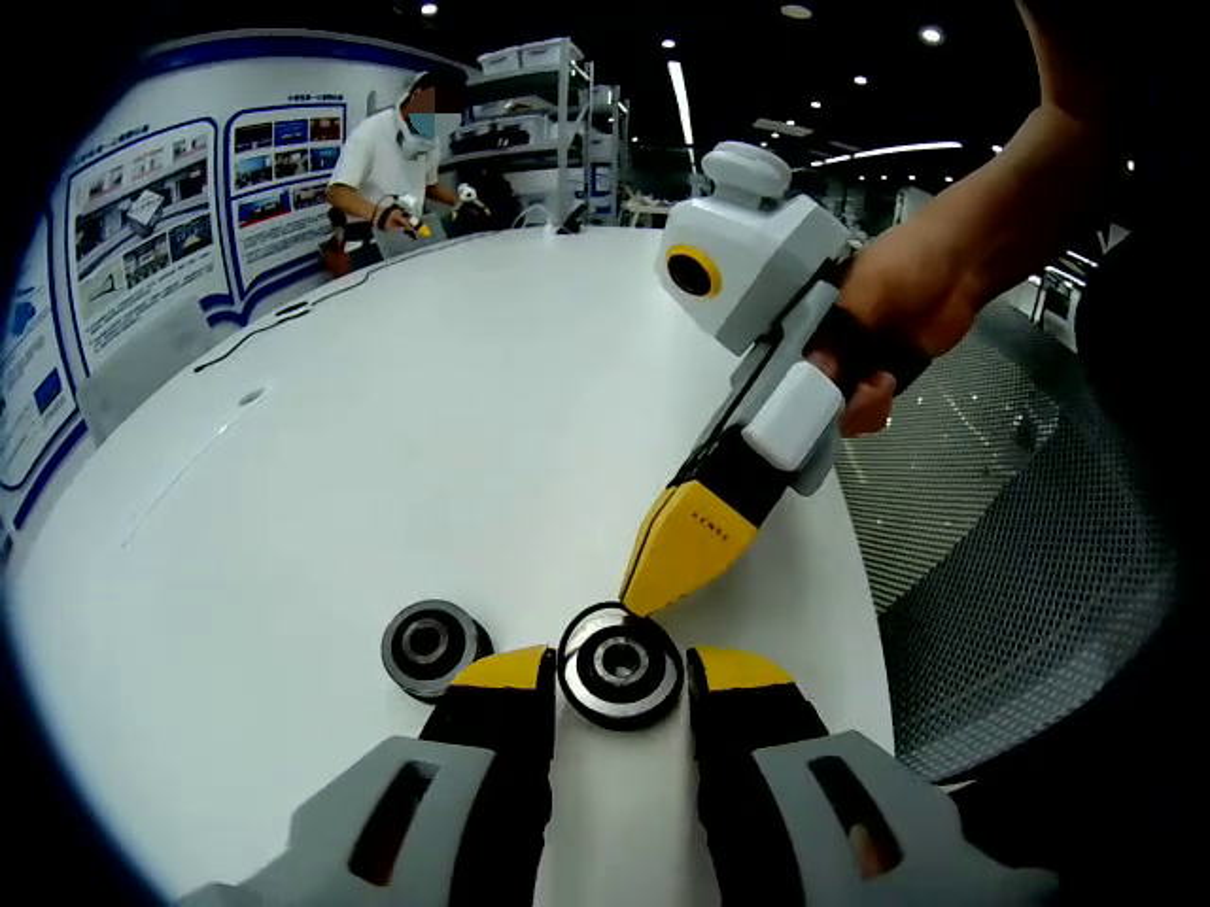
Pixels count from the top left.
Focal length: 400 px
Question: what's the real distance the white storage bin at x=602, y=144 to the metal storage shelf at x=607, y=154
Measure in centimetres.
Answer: 11.7 centimetres

